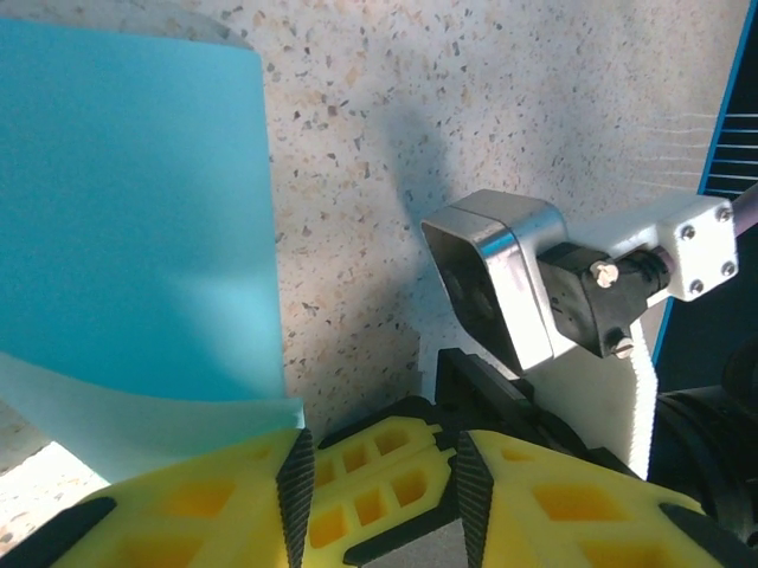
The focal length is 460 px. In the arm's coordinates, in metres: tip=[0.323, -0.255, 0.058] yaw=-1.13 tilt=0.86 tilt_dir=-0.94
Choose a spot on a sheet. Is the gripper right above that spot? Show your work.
Sheet: pixel (130, 213)
Going straight down, the gripper lands at: (256, 375)
Offset right in the picture ≈ -0.023 m
Offset up in the picture ≈ 0.046 m
Picture right, in the arm's axes = (cos(yaw), sin(yaw)) = (cos(-1.13), sin(-1.13)) = (0.427, -0.904)
Picture up, in the arm's axes = (-sin(yaw), cos(yaw)) = (0.904, 0.427)
Move = offset right * picture right + offset up * picture up = -0.023 * (0.427, -0.904) + 0.046 * (0.904, 0.427) = (0.032, 0.040) m
Target = tip + move = (0.323, -0.255) + (0.032, 0.040) = (0.355, -0.215) m
Length of the move = sqrt(0.032^2 + 0.040^2) = 0.051 m
Lined up (within 0.02 m)? 0.051 >= 0.02, so no
